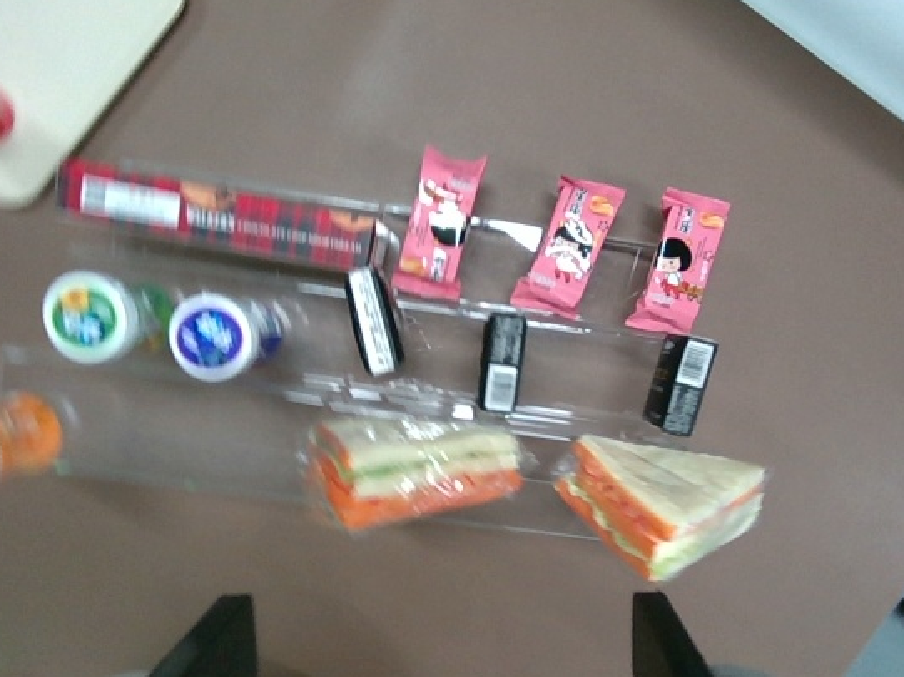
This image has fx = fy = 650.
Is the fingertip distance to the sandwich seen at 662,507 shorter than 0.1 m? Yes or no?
no

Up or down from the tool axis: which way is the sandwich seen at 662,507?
down

